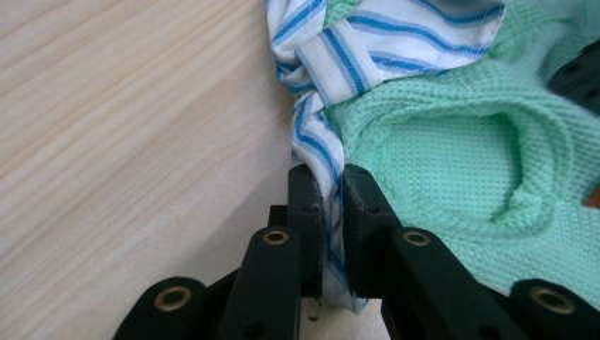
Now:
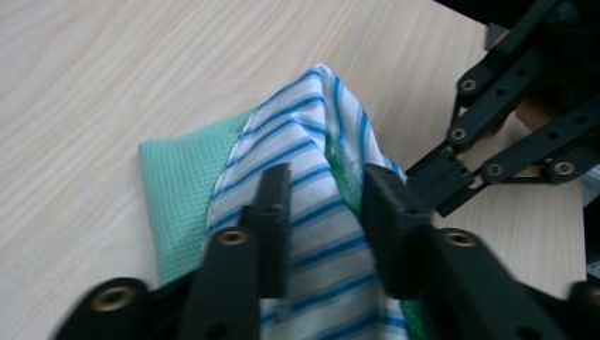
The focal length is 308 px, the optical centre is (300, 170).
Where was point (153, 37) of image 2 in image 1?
out of view
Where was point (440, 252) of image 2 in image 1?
on the gripper
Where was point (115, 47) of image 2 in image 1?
out of view
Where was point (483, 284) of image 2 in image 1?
on the gripper
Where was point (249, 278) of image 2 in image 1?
on the gripper
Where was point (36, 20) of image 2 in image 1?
out of view
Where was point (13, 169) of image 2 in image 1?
out of view
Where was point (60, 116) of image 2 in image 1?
out of view
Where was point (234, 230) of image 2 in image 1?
on the gripper
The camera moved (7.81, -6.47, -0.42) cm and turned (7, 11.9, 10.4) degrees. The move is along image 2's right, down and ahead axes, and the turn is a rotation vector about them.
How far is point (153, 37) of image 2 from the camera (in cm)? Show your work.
Match in image 1: out of view, so can't triangulate
Depth ≈ 21.4 cm
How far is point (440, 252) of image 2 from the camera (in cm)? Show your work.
Match in image 1: it moves with the camera, so can't triangulate
Depth ≈ 6.4 cm
